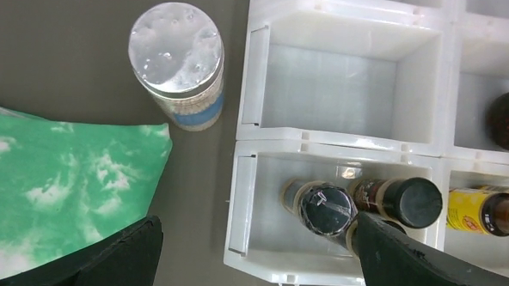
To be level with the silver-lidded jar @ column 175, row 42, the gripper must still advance 4.4 in.
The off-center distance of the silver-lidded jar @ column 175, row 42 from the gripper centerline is 2.0 in to the left.
